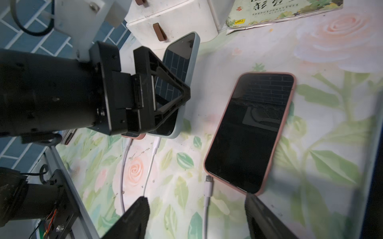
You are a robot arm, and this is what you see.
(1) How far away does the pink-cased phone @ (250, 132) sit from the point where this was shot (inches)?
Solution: approximately 6.6 inches
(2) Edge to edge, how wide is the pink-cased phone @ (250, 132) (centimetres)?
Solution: approximately 7.2 centimetres
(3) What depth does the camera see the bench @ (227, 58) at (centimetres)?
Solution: approximately 24.8 centimetres
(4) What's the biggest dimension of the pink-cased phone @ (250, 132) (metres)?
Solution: approximately 0.150 metres
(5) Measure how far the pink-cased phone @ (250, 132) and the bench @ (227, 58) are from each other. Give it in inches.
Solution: approximately 5.8 inches
